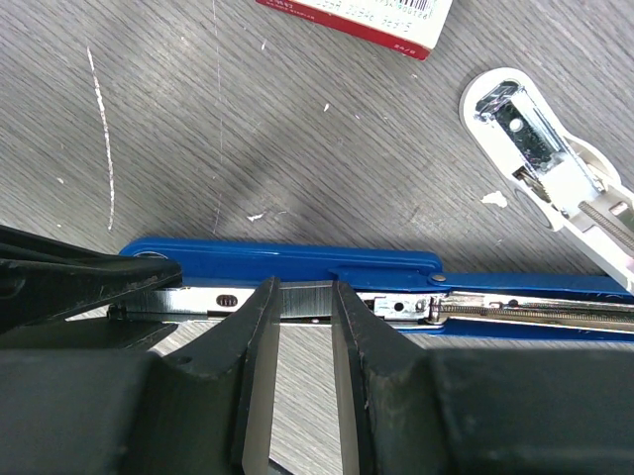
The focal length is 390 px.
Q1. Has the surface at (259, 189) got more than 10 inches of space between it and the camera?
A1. no

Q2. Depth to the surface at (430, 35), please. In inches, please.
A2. 5.2

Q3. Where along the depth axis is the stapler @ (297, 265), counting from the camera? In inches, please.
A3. 6.8

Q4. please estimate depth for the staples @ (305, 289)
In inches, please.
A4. 6.1

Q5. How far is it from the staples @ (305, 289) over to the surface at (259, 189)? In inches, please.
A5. 2.0

